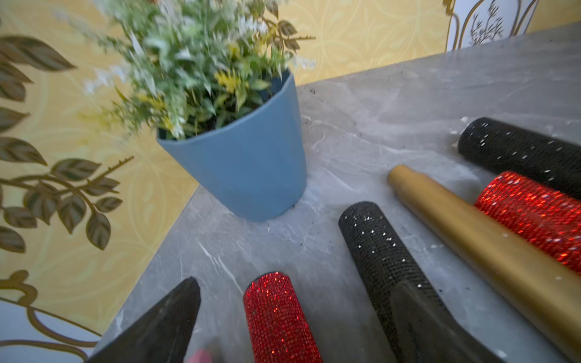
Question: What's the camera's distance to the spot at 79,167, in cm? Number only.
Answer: 24.0

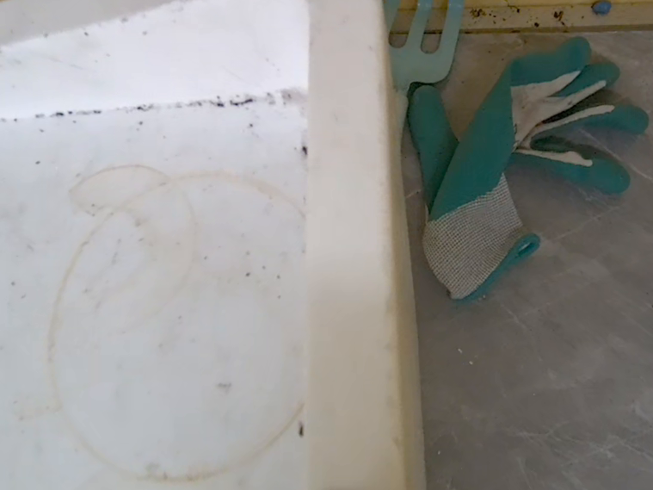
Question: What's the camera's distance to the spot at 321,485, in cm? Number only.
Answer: 9.4

